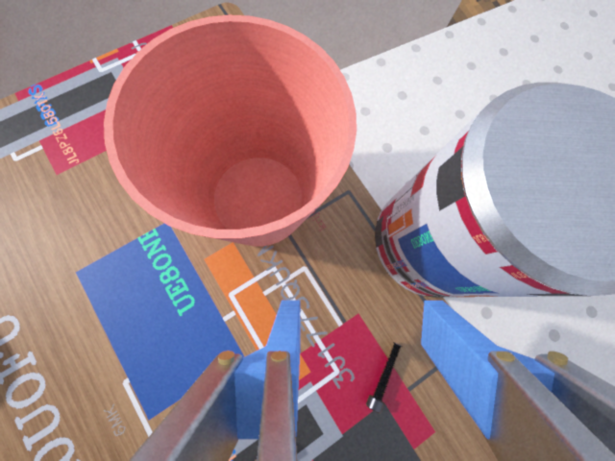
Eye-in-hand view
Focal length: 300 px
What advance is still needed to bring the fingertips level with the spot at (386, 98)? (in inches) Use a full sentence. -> Moving straight along its axis, the tool tip reaches the level of the spot at (386, 98) after 4.5 inches.
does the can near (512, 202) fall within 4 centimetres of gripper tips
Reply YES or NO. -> NO
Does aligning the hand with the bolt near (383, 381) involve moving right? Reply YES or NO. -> YES
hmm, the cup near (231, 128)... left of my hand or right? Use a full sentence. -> Relative to my fingers, the cup near (231, 128) is on my left.
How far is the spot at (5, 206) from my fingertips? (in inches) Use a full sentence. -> The gap from the gripper tips to the spot at (5, 206) is around 9.0 inches.
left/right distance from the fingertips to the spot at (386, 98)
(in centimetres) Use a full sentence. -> The off-center distance of the spot at (386, 98) from the gripper centerline is 3.5 centimetres right.
